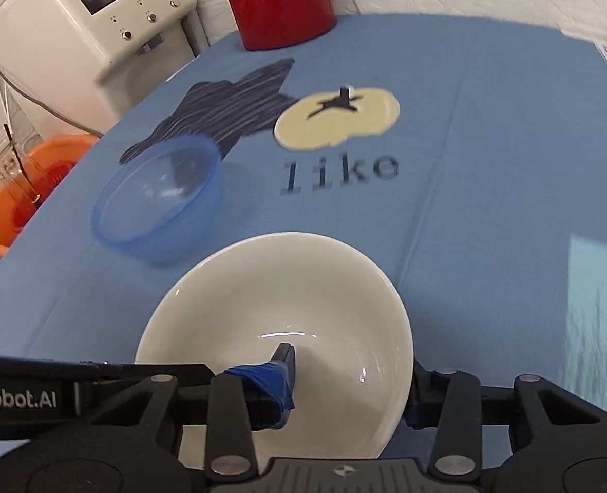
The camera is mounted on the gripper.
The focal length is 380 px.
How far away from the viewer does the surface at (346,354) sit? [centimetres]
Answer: 14.5 centimetres.
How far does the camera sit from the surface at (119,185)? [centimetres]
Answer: 26.6 centimetres or so.
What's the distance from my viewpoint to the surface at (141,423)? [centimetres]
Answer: The surface at (141,423) sits about 6.8 centimetres away.
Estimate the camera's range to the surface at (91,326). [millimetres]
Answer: 240 millimetres, roughly.
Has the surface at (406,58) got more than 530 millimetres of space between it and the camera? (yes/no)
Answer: No
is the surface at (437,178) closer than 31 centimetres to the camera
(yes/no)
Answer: Yes
